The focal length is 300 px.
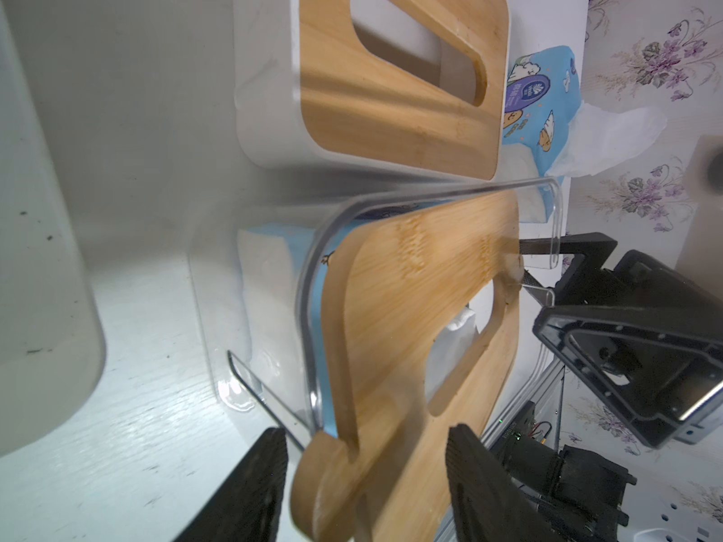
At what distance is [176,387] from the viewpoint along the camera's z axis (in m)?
0.152

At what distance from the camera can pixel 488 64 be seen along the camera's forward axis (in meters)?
0.197

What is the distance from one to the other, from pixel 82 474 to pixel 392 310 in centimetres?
15.2

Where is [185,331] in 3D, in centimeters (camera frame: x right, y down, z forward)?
(-8.6, 2.8, 15.1)

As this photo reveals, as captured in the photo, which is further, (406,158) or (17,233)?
(406,158)

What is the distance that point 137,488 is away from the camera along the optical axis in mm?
148

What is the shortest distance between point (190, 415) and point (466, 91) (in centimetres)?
24.5

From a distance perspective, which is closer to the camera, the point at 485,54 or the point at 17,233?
the point at 17,233

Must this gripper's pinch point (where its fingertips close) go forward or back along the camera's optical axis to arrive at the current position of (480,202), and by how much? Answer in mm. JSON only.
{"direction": "forward", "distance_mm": 42}

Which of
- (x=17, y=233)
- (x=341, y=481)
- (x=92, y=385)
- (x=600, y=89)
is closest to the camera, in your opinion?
(x=341, y=481)

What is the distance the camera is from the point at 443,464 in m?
0.123

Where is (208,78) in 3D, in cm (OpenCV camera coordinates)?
(-7.1, -8.4, 14.2)

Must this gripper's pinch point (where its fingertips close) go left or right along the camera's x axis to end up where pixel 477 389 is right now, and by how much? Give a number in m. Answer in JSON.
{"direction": "right", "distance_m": 0.056}

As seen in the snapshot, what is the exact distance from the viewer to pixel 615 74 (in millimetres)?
553

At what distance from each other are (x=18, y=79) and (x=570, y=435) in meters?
0.991

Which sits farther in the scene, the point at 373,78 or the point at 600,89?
the point at 600,89

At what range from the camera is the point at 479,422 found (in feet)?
0.515

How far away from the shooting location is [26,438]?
0.120 metres

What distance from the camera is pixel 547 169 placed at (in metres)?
0.277

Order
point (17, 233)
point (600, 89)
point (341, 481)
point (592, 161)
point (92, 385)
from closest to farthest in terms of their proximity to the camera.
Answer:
point (341, 481) → point (17, 233) → point (92, 385) → point (592, 161) → point (600, 89)

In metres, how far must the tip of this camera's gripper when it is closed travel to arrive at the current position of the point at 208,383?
0.106

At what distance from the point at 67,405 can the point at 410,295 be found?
0.145 metres

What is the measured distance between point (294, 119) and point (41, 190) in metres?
0.094

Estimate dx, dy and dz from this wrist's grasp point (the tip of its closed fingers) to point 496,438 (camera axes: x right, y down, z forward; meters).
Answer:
(0.203, 0.189, 0.362)

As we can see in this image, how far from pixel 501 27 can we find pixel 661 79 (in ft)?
1.825

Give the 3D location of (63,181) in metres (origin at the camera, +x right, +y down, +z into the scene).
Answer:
(-0.111, -0.031, 0.116)

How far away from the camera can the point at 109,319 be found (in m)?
0.131
